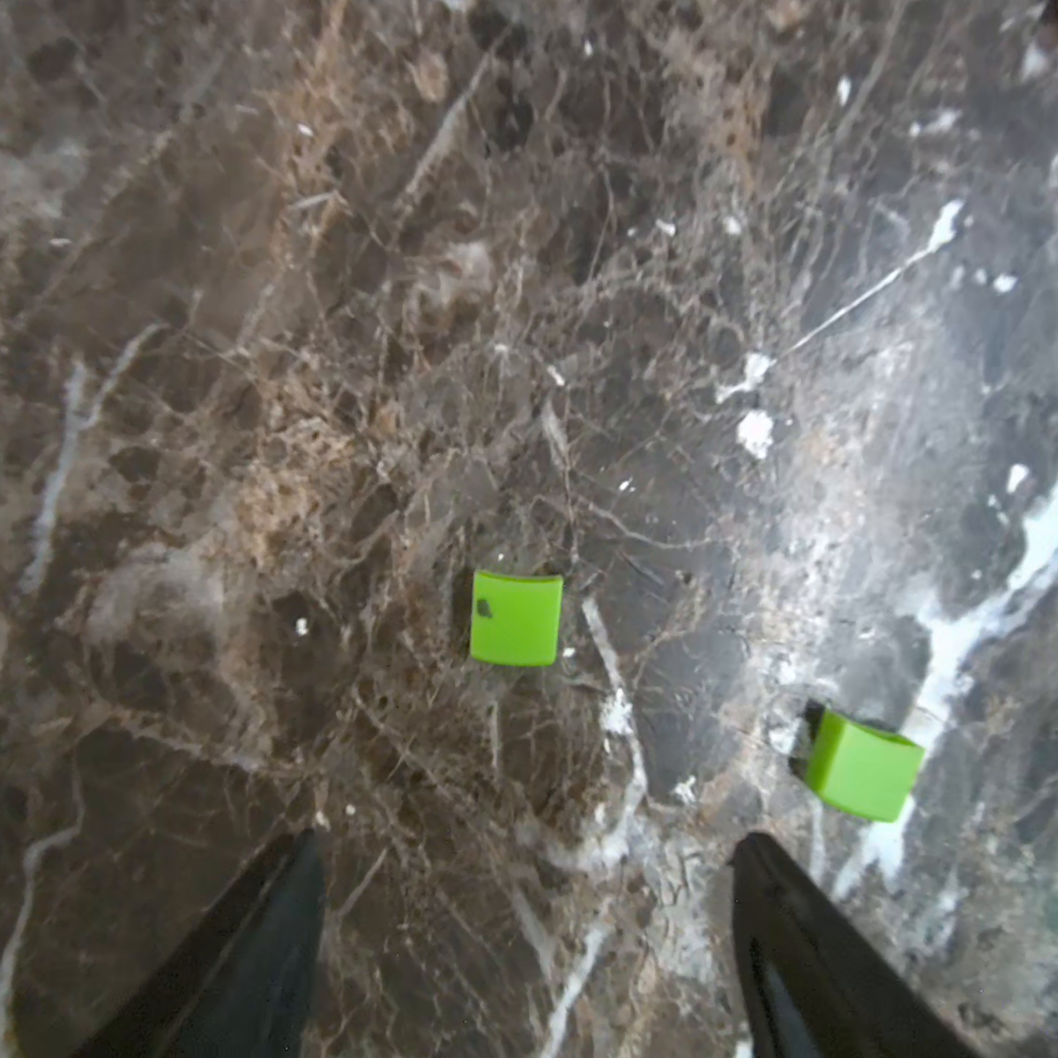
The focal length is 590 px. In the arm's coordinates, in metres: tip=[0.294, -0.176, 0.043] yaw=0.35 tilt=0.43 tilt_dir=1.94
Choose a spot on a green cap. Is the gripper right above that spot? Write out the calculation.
Green cap: pixel (515, 604)
Spot straight below the gripper: (524, 768)
Gap right in the picture: about -0.002 m
Gap up in the picture: about 0.036 m
Picture right, in the arm's axes = (cos(yaw), sin(yaw)) = (cos(0.35), sin(0.35)) = (0.939, 0.343)
Picture up, in the arm's axes = (-sin(yaw), cos(yaw)) = (-0.343, 0.939)
Move = gap right * picture right + gap up * picture up = -0.002 * (0.939, 0.343) + 0.036 * (-0.343, 0.939) = (-0.014, 0.033) m
Target = tip + move = (0.294, -0.176) + (-0.014, 0.033) = (0.280, -0.143) m
Length of the move = sqrt((-0.014)^2 + 0.033^2) = 0.036 m
Lined up (within 0.02 m)? 0.036 >= 0.02, so no
